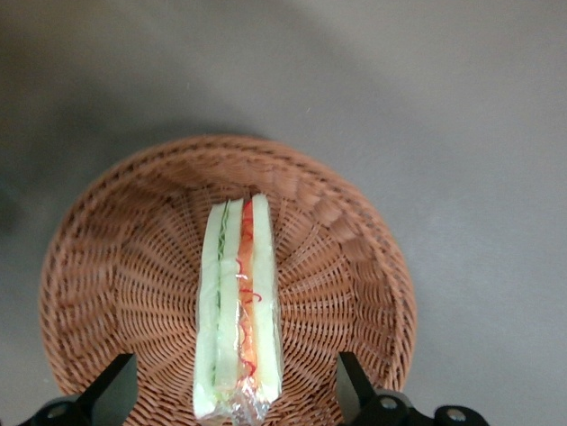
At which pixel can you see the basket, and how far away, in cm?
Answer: (103, 285), 29.1 centimetres
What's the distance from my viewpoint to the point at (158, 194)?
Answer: 27.6 centimetres
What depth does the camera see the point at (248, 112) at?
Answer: 29.0 centimetres
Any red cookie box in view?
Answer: no
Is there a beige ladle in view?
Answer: no
